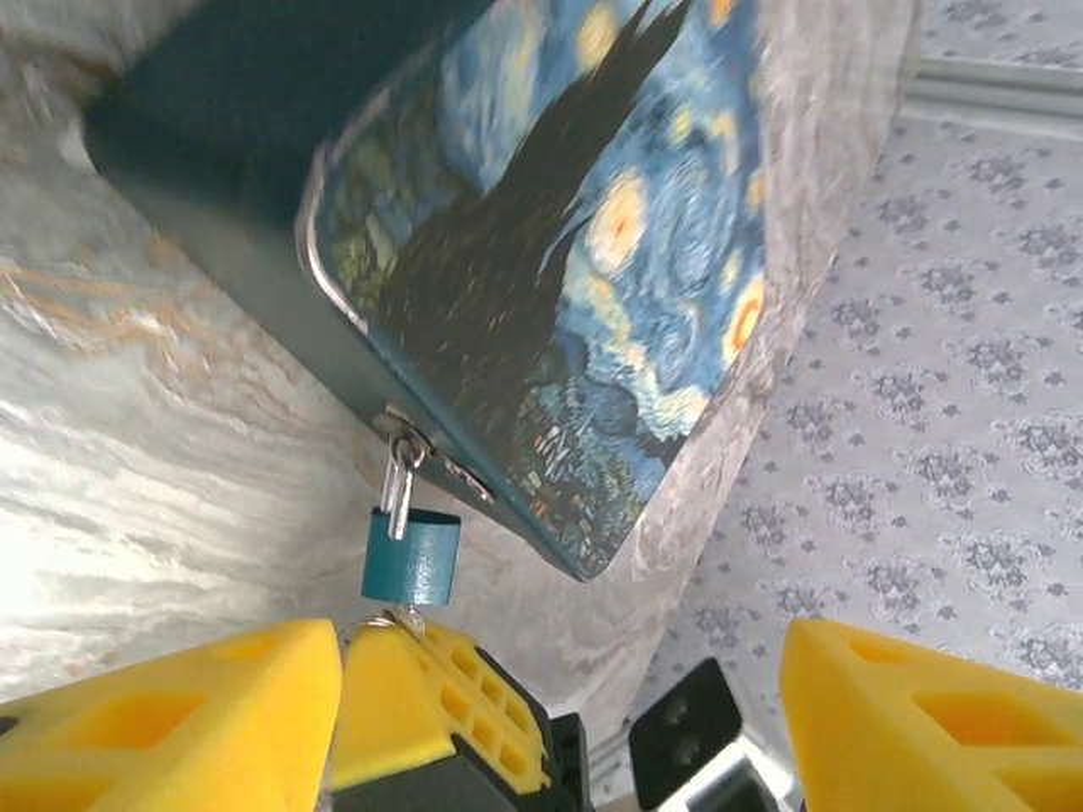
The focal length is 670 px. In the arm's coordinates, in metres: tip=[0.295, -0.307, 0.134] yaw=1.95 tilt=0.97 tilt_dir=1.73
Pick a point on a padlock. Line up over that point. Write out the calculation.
Padlock: at (412, 554)
Spot straight below the gripper: (132, 386)
Gap right in the image ≈ 0.030 m
Gap up in the image ≈ -0.052 m
Image right, in the arm's axes = (cos(yaw), sin(yaw)) = (cos(1.95), sin(1.95)) = (-0.370, 0.929)
Image up, in the arm's axes = (-sin(yaw), cos(yaw)) = (-0.929, -0.370)
Move = gap right × image right + gap up × image up = 0.030 × (-0.370, 0.929) + (-0.052) × (-0.929, -0.370) = (0.037, 0.047) m
Goal = tip + move = (0.295, -0.307) + (0.037, 0.047) = (0.332, -0.260) m
Length of the move = √(0.037² + 0.047²) = 0.060 m
Lined up before moving (within 0.02 m)? 0.060 ≥ 0.02, so no
